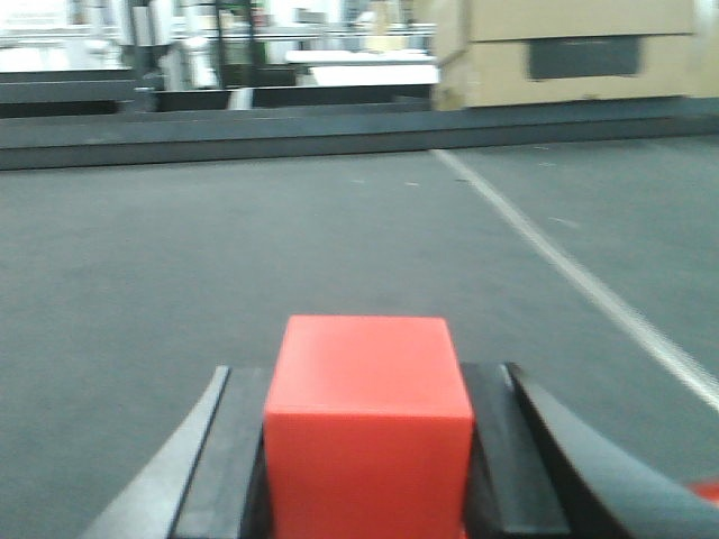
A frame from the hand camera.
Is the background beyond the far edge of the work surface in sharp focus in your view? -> No, the background beyond the far edge looks blurry.
Depth of the spot at x=367, y=438 from the viewer in cm? Leave out the unit. -> 9.0
Pixel x=248, y=347 — depth in cm? Leave out the unit. -> 52.6
Is pixel x=538, y=84 further away from the camera than pixel x=448, y=413? Reply YES or NO. -> YES
How much depth separates pixel x=553, y=495 from pixel x=557, y=280 in cm? Leave out the unit. -> 55.8
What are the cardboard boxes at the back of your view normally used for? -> Storing or shipping things
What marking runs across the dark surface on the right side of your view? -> A straight pale line
